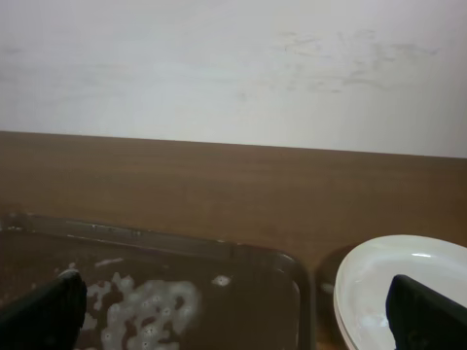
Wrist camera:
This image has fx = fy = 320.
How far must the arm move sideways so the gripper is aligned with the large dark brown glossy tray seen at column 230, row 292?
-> Left: 0.005 m
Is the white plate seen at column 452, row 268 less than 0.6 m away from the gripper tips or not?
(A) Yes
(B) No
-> (A) Yes
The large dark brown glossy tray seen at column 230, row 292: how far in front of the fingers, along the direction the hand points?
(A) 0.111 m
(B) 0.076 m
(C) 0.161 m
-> (C) 0.161 m
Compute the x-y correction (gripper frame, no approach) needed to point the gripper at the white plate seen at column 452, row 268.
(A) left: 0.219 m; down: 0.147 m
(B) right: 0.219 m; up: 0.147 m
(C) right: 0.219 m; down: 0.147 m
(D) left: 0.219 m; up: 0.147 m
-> (C) right: 0.219 m; down: 0.147 m
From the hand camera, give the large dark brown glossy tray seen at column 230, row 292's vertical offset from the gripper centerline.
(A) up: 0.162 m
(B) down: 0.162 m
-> (B) down: 0.162 m
